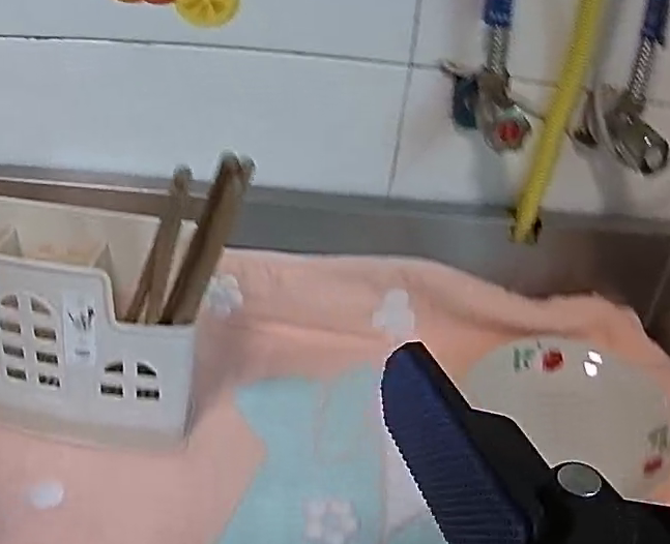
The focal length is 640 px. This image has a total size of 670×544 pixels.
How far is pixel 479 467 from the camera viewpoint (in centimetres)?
8.9

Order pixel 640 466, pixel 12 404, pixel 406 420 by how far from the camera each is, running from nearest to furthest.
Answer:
1. pixel 406 420
2. pixel 12 404
3. pixel 640 466

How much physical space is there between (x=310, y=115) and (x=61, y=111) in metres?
0.192

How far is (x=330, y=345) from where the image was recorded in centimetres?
52.6

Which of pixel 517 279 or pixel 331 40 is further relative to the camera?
pixel 517 279

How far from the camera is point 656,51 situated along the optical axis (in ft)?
1.563

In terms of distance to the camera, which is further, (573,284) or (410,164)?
(573,284)

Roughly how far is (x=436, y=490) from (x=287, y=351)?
415 mm

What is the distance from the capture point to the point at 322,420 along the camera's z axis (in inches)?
17.93

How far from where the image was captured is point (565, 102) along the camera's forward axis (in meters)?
0.471

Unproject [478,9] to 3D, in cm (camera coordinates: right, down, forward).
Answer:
(11.8, -18.8, 44.5)

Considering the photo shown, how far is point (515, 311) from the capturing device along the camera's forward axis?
0.523m

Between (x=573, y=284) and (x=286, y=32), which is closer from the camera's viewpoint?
(x=286, y=32)

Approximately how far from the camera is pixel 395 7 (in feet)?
1.434

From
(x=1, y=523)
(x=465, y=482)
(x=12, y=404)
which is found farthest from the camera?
(x=12, y=404)

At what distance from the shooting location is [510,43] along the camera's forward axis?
1.516 ft

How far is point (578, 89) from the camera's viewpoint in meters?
0.473

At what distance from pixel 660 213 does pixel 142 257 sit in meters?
0.477

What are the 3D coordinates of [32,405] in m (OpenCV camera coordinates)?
(-0.186, 0.091, 0.368)

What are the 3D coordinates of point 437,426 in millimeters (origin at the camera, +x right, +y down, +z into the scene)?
(18, 25, 102)

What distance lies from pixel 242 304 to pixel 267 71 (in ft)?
0.607

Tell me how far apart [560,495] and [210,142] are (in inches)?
17.04
